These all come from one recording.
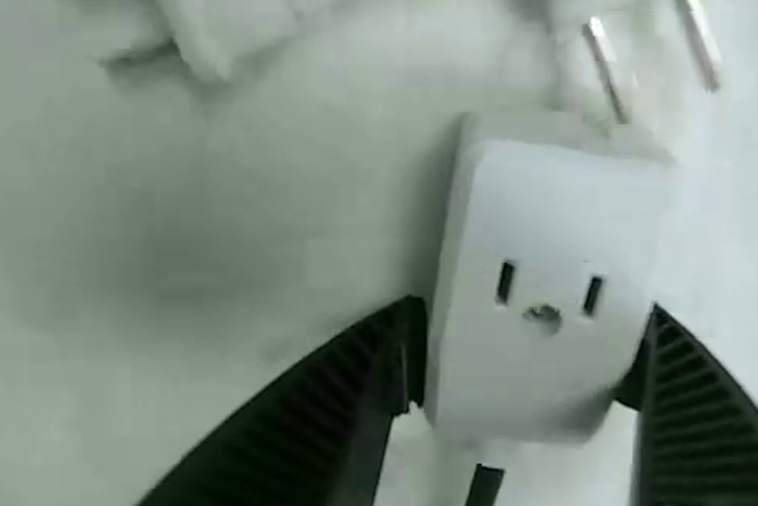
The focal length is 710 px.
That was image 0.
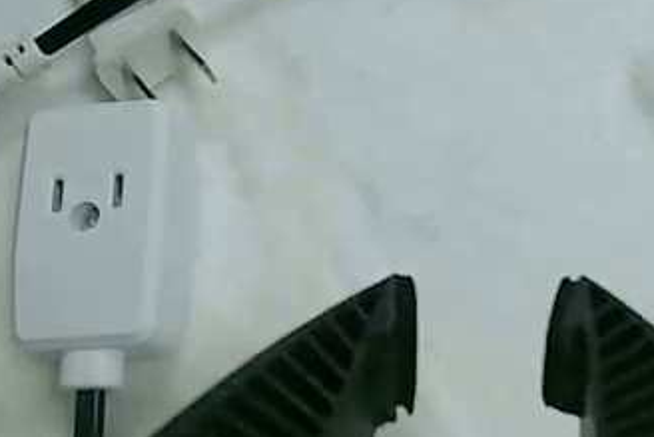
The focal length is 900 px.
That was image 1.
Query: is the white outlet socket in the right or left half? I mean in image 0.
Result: right
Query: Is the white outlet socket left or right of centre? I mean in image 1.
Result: left
